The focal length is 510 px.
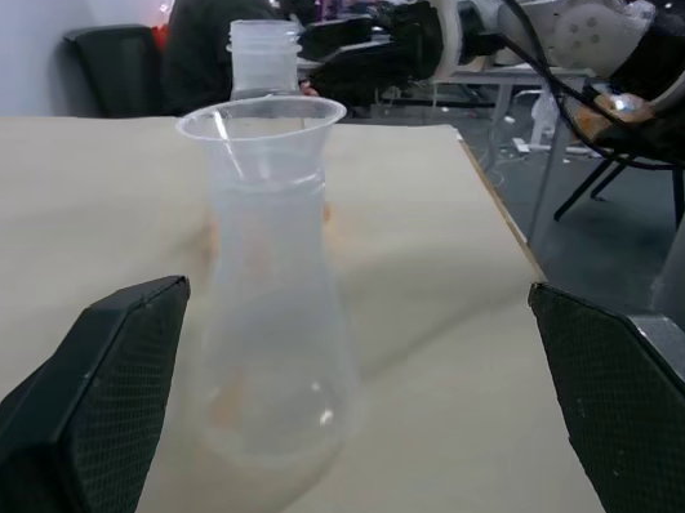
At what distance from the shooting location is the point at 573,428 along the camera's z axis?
8.8 cm

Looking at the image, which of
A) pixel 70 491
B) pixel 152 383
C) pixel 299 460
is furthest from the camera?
pixel 299 460

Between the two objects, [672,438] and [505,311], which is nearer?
[672,438]

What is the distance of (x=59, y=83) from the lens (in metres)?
0.889

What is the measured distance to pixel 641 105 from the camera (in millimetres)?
372

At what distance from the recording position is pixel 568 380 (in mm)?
90

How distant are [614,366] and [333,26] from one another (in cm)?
33.0

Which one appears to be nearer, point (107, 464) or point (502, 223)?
point (107, 464)

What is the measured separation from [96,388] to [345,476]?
160 mm

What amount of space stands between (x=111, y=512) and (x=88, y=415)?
0.050ft

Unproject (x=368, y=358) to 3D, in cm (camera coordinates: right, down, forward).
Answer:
(1.3, 5.4, 26.5)

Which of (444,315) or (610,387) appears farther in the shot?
(444,315)

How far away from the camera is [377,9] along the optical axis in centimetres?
34.4

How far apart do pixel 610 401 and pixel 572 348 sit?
0.53 inches

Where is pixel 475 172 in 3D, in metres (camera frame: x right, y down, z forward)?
(0.137, -0.088, 0.538)

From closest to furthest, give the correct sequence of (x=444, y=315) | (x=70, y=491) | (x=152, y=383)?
1. (x=70, y=491)
2. (x=152, y=383)
3. (x=444, y=315)

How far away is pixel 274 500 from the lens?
189 mm

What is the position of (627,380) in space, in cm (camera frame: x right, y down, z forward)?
(4.0, 1.8, 7.3)

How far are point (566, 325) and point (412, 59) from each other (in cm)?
28.0

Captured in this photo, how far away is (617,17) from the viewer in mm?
335

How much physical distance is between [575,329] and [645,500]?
28mm

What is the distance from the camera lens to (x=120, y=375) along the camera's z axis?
6.7 centimetres

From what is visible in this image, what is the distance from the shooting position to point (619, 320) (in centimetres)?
7.6
